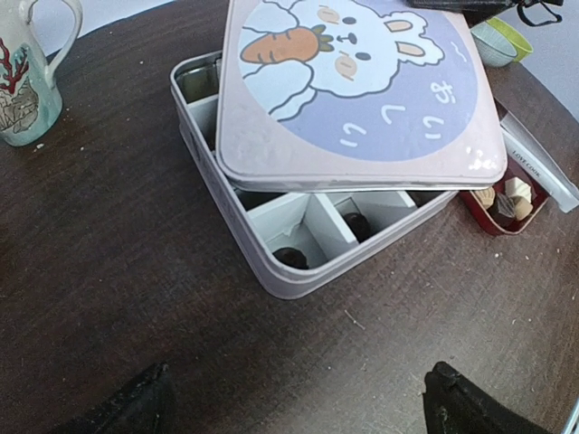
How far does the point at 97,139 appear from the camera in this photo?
8.66 inches

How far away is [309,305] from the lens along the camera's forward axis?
0.191m

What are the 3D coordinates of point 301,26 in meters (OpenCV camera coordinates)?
(0.003, -0.129, 0.168)

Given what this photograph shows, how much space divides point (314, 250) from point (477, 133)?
13.0cm

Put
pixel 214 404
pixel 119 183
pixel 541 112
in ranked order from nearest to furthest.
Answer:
pixel 214 404 < pixel 119 183 < pixel 541 112

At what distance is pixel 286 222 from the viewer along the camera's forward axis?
0.621 feet

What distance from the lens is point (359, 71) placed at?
16.3 cm

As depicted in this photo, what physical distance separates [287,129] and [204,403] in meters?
0.165

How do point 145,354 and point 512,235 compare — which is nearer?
point 145,354

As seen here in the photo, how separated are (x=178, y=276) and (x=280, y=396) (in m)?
0.099

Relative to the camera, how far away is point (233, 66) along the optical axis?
0.536 feet

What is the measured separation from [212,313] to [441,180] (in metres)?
0.157

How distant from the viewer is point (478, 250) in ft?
0.751

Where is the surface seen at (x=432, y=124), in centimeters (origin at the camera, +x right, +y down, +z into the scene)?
(7.9, -5.9, 15.9)

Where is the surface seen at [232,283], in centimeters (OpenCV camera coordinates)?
(-4.1, 3.7, 19.0)

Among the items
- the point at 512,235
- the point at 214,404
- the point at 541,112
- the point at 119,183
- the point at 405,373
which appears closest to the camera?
the point at 214,404

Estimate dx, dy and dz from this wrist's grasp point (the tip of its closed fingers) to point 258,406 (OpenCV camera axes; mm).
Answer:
(-24, 55, 66)

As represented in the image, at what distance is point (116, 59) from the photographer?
0.878 feet

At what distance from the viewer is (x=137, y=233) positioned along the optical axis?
0.193m

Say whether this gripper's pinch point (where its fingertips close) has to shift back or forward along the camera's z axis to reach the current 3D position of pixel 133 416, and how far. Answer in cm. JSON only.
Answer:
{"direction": "back", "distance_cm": 2.9}

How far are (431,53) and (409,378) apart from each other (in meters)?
0.218

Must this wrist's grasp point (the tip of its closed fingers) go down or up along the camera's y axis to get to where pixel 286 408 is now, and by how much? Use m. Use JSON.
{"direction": "down", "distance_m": 0.057}

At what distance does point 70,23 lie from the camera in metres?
0.272

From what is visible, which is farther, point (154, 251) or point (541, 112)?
point (541, 112)

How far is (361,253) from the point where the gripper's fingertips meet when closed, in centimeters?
9.1

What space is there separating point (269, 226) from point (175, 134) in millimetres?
127
